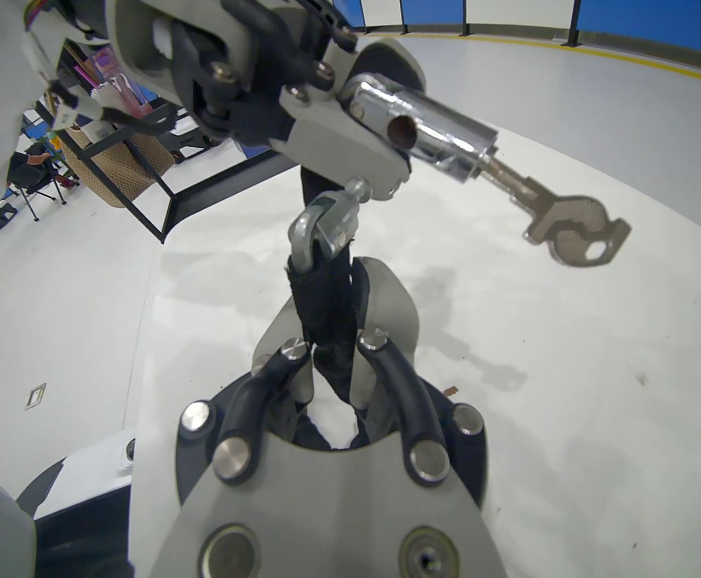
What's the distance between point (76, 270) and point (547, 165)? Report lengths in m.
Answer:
Approx. 2.697 m.
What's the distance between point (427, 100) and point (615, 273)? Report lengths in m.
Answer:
Approx. 0.273 m.
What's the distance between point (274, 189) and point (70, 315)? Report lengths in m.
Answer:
Approx. 1.871 m.
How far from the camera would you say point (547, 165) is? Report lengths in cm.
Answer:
Approx. 33.1 cm.
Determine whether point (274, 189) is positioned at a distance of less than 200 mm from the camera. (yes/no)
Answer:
No.
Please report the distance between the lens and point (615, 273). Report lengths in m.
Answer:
Approx. 0.221 m.
